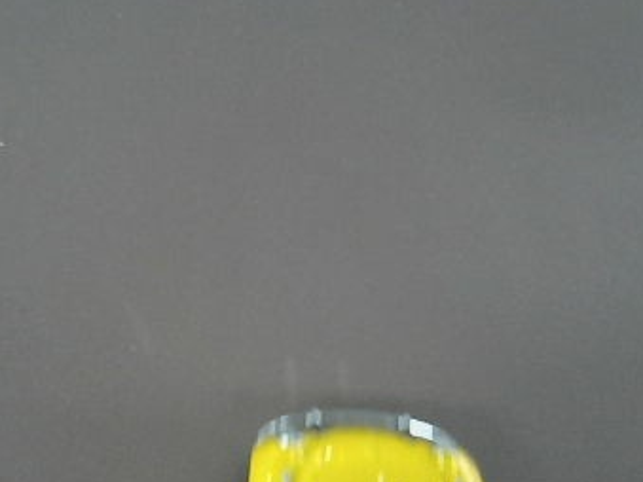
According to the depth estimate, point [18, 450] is 7.2 inches from the camera.
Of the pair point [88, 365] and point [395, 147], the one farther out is point [395, 147].
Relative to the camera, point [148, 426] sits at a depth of 7.5 inches.
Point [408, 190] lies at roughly 9.0 inches from the camera.
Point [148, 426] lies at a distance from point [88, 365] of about 0.8 inches.
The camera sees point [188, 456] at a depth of 7.4 inches.
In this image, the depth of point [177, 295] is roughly 8.1 inches.
